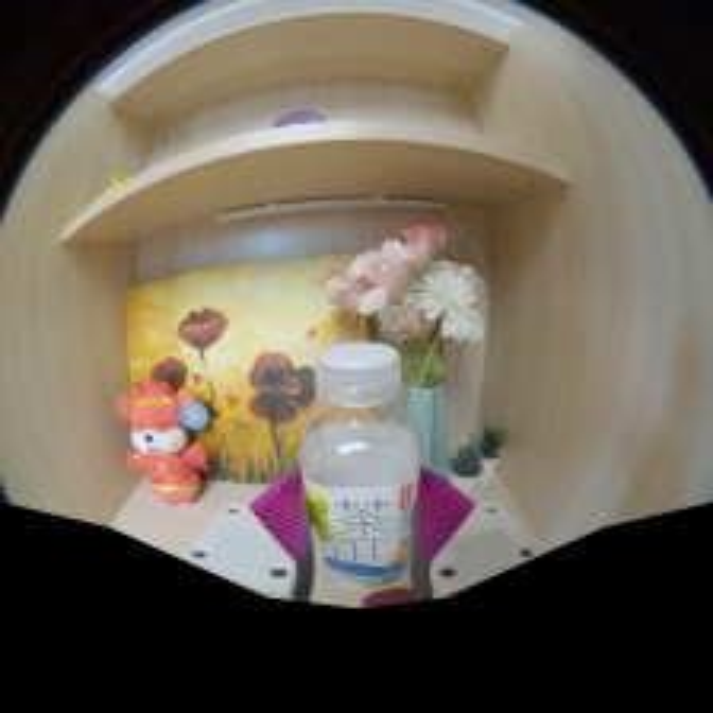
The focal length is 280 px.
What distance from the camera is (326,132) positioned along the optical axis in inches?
7.76

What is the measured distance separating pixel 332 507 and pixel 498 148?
0.339 meters

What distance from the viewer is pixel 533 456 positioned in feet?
1.149

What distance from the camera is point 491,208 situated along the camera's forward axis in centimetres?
42.5

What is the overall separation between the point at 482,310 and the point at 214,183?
510 mm

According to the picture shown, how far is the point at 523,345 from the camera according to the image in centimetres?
38.9

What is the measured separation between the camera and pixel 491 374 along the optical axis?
50.2cm

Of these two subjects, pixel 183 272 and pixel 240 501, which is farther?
pixel 183 272

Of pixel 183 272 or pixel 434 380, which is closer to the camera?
pixel 434 380

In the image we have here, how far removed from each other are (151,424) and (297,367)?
0.898 feet

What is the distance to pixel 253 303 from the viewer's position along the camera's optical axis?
0.436 metres

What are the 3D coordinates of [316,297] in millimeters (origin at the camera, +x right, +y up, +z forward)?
(-66, 93, 439)

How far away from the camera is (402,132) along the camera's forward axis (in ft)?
0.650

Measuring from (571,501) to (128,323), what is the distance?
0.824 m

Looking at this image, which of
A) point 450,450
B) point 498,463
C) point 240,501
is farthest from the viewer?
point 450,450

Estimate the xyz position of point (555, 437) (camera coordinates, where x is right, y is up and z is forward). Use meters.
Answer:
(0.273, -0.113, 0.299)

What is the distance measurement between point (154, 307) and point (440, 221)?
57.1 cm

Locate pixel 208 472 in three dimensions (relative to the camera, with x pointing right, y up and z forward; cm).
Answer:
(-29.3, -23.0, 45.4)

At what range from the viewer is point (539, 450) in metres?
0.335

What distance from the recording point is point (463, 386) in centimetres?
54.7

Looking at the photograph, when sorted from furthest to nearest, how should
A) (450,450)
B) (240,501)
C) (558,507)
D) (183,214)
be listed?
(450,450) > (240,501) > (183,214) > (558,507)

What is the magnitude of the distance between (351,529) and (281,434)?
37.2 cm

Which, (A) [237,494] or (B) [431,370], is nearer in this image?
(B) [431,370]
